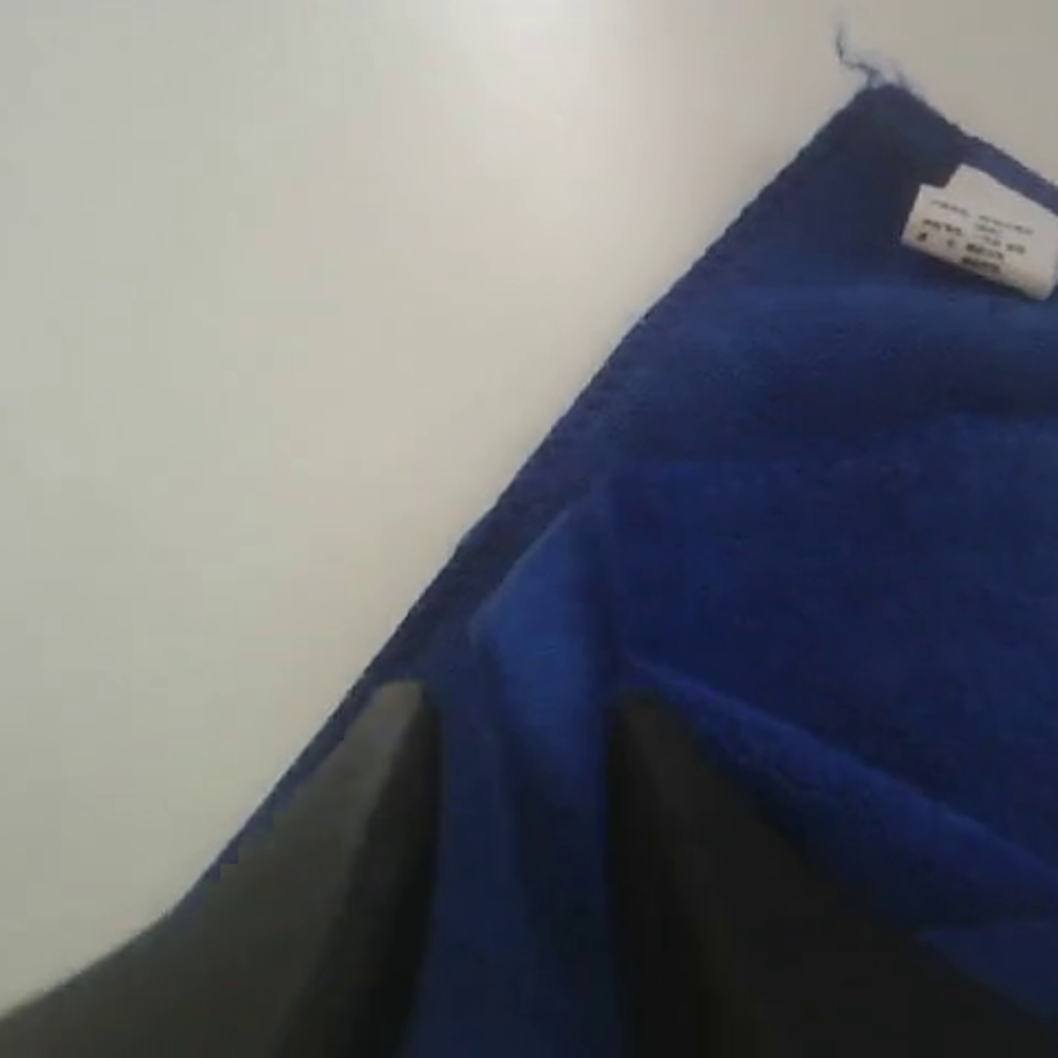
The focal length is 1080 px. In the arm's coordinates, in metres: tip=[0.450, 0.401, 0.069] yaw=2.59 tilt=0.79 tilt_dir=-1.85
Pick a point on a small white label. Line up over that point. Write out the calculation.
Small white label: at (997, 232)
Where the gripper would land: (591, 815)
Error right in the picture ≈ 0.069 m
Error up in the picture ≈ 0.090 m
Picture right, in the arm's axes = (cos(yaw), sin(yaw)) = (cos(2.59), sin(2.59)) = (-0.852, 0.524)
Picture up, in the arm's axes = (-sin(yaw), cos(yaw)) = (-0.524, -0.852)
Move = error right * picture right + error up * picture up = 0.069 * (-0.852, 0.524) + 0.090 * (-0.524, -0.852) = (-0.106, -0.041) m
Target = tip + move = (0.450, 0.401) + (-0.106, -0.041) = (0.344, 0.360) m
Length of the move = sqrt((-0.106)^2 + (-0.041)^2) = 0.114 m
Lined up already (within 0.02 m)? 0.114 >= 0.02, so no
